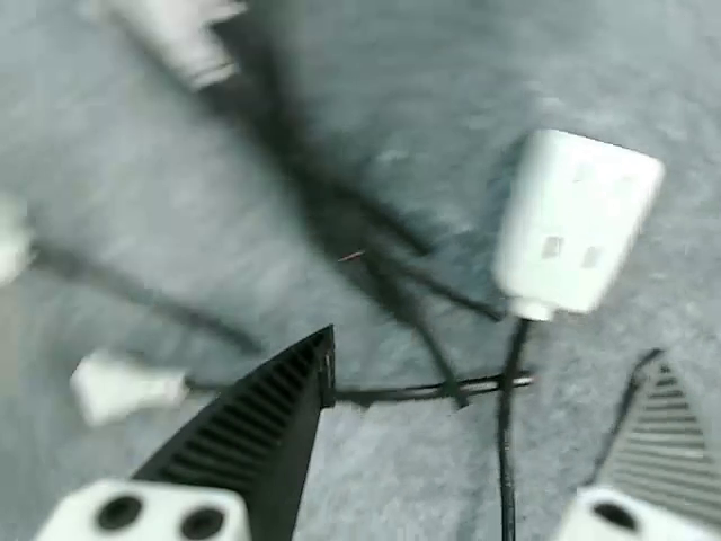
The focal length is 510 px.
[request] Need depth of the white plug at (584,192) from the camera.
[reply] 0.141 m
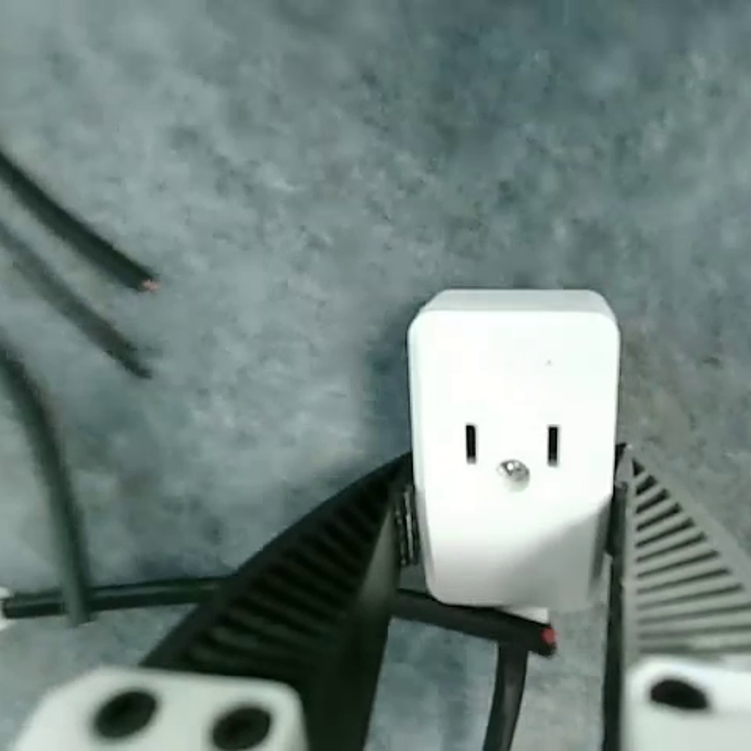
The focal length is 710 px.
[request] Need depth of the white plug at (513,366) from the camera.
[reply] 0.106 m
